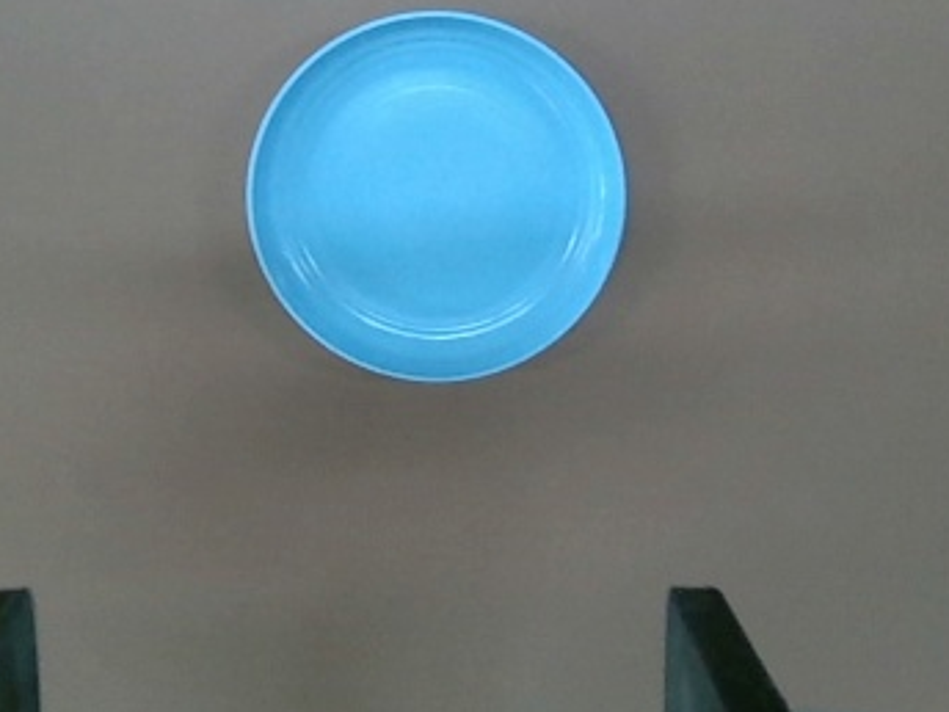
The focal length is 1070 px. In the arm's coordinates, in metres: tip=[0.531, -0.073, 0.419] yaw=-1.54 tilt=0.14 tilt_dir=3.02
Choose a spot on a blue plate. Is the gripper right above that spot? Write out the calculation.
Blue plate: pixel (437, 200)
Going straight down, the gripper lands at: (418, 151)
Gap right in the picture ≈ 0.010 m
Gap up in the picture ≈ -0.026 m
Picture right, in the arm's axes = (cos(yaw), sin(yaw)) = (cos(-1.54), sin(-1.54)) = (0.031, -1.000)
Picture up, in the arm's axes = (-sin(yaw), cos(yaw)) = (1.000, 0.031)
Move = gap right × picture right + gap up × picture up = 0.010 × (0.031, -1.000) + (-0.026) × (1.000, 0.031) = (-0.026, -0.011) m
Target = tip + move = (0.531, -0.073) + (-0.026, -0.011) = (0.505, -0.084) m
Length of the move = √((-0.026)² + (-0.011)²) = 0.028 m
Lined up (within 0.02 m)? 0.028 ≥ 0.02, so no
